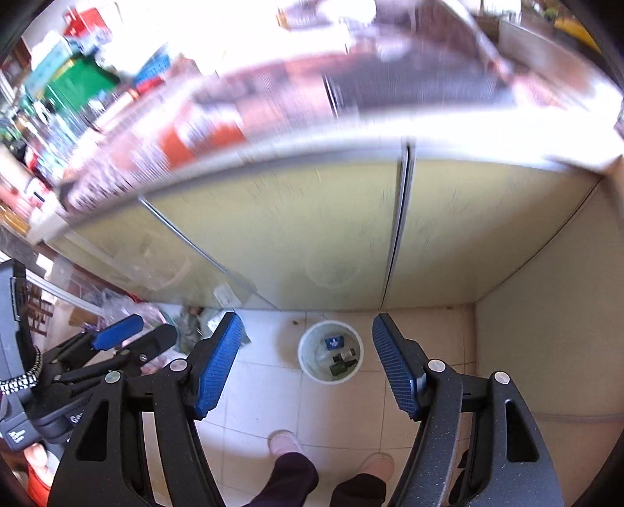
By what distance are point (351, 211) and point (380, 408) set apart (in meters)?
0.712

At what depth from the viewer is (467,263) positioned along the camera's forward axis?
0.369 meters

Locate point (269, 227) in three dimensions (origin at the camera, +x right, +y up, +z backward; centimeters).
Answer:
(-4.8, 4.1, -31.7)

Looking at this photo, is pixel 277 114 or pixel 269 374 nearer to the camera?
pixel 277 114

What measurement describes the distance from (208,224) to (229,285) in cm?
32.6

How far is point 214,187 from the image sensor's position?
0.242 m

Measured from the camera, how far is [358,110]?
132 millimetres

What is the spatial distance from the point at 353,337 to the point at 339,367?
108mm

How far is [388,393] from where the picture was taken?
67.9cm

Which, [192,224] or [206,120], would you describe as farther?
[192,224]

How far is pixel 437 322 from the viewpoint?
0.696 metres

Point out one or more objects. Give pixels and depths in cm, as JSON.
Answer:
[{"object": "green bottle", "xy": [338, 367], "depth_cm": 71.3}, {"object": "white round bin", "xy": [308, 363], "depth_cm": 70.5}]

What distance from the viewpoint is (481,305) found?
23.37 inches

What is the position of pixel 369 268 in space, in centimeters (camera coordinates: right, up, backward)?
(11.9, -2.0, -43.4)

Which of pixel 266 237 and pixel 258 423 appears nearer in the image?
pixel 266 237

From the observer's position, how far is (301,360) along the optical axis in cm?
66.2

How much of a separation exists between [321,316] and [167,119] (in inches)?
30.05

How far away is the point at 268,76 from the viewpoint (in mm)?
179
